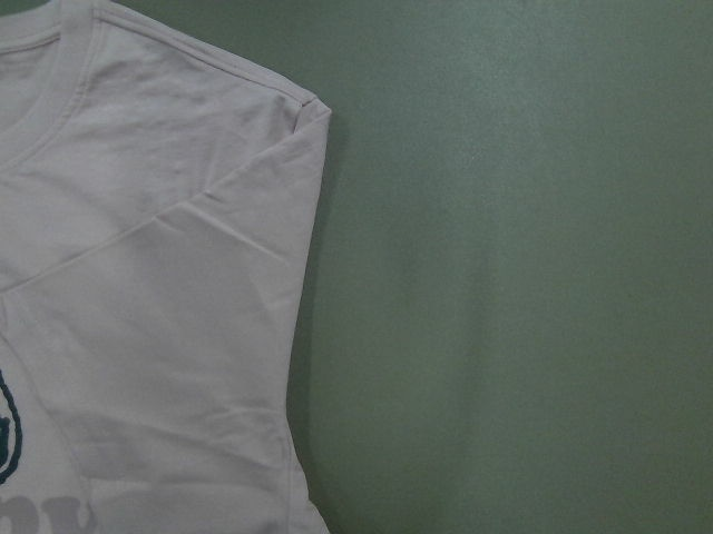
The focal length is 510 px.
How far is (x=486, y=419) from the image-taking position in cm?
26.4

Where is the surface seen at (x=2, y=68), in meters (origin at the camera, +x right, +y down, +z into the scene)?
(-0.198, -0.110, 0.285)

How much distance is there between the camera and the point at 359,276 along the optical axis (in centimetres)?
27.2

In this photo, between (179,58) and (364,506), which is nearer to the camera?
(364,506)

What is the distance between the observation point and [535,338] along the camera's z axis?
0.878 ft

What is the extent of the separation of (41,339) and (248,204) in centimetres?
13.0

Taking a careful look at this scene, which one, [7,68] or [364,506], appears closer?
[364,506]

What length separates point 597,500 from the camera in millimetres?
259

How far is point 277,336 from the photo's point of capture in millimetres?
267

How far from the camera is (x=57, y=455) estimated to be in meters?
0.26

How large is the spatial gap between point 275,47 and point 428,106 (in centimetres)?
9.0

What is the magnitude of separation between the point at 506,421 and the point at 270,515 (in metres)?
0.13

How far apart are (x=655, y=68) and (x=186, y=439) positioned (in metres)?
0.32

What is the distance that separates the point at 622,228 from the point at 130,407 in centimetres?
27.3

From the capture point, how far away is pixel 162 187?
0.28 metres

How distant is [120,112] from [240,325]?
0.13 m

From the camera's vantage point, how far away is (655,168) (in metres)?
0.28

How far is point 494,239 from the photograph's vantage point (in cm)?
27.3

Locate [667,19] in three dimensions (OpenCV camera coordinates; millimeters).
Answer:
(171, -136, 283)

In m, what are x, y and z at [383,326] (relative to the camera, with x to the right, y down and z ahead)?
(0.014, 0.032, 0.269)
